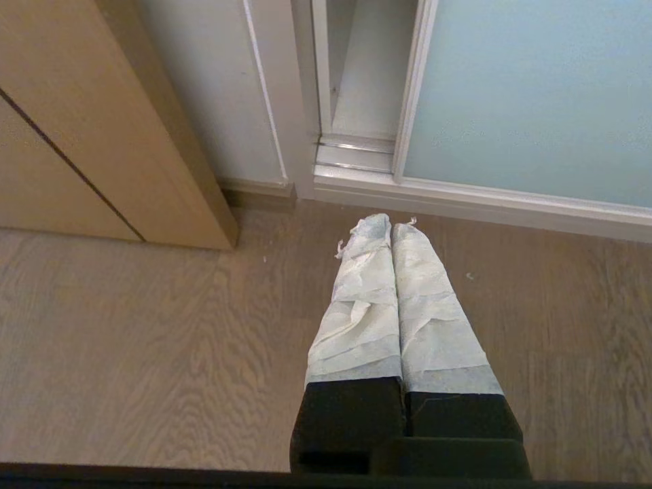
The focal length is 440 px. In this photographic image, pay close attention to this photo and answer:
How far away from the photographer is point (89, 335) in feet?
2.459

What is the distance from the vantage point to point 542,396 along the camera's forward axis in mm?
680

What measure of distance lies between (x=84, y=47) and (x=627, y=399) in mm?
858

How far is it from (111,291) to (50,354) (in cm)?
13.5

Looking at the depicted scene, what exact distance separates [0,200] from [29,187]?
0.096 metres

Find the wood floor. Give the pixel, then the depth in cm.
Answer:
(80, 354), 73.8 cm

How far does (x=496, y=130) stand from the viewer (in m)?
0.617

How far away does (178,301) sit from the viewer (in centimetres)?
76.7

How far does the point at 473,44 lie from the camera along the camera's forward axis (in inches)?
19.55

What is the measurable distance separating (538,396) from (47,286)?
851 mm

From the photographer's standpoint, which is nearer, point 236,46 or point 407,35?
point 236,46

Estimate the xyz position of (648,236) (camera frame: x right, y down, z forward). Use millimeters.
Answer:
(588, -16, 769)

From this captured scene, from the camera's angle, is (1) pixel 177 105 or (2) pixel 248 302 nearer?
(1) pixel 177 105

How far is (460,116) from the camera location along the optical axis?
60.6 centimetres

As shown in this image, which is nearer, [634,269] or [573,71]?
[573,71]

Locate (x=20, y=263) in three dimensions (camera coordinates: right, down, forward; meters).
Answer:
(-0.547, 0.035, 0.807)

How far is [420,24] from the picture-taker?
1.570 feet

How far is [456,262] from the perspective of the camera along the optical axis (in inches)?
30.77

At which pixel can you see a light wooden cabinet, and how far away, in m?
[46,136], 0.528 m
